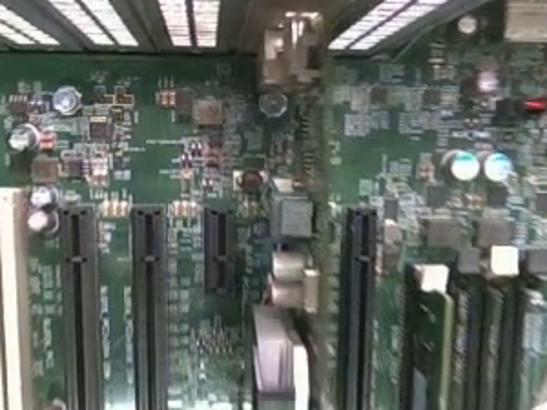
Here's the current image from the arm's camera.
From the viewpoint of this photo, the point at (19, 265) is 199 mm away.
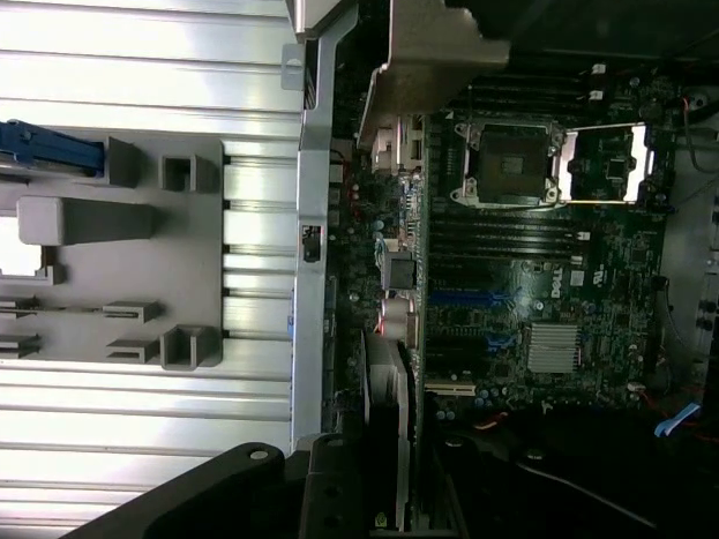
From the viewpoint of this photo, the point at (122, 351) is 397 mm away.
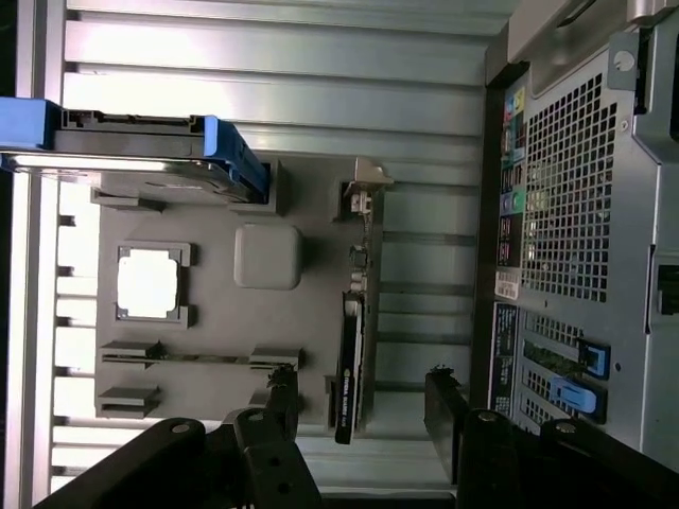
From the viewpoint of this photo, the gpu at (350, 366) is 251 mm away.
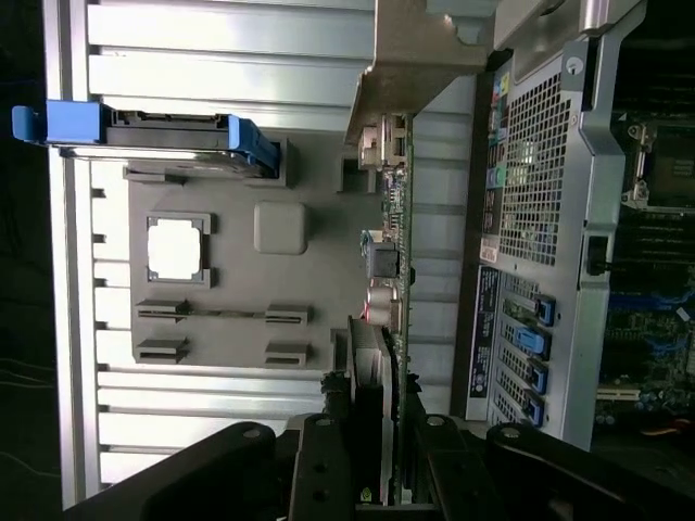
From the viewpoint of this photo, the pale silver-beige metal bracket at (418, 76) is 96 mm away.
